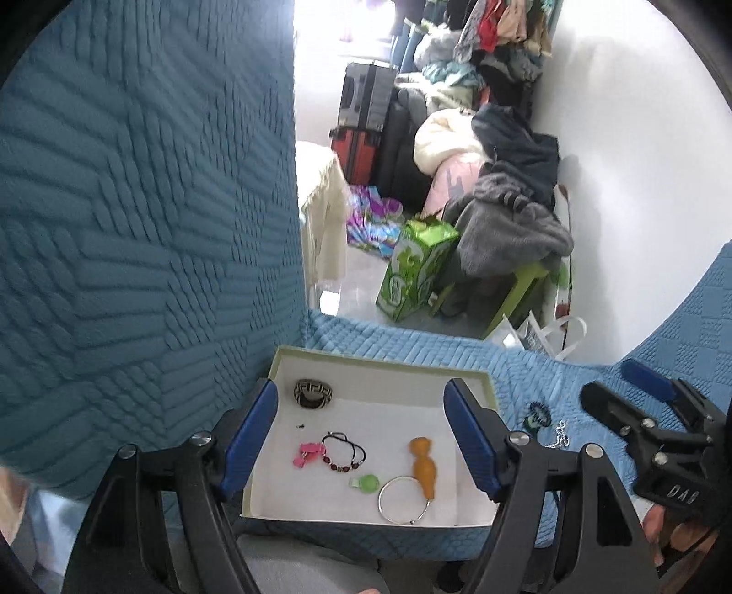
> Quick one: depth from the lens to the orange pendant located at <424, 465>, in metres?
0.306 m.
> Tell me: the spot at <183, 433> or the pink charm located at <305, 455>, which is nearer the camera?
The spot at <183, 433>.
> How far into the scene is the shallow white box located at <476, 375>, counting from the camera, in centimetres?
30.1 cm.
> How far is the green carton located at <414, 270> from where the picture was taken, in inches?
33.5 in.
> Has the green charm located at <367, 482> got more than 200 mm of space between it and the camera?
Yes.
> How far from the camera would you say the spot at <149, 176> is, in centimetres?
9.3 cm.
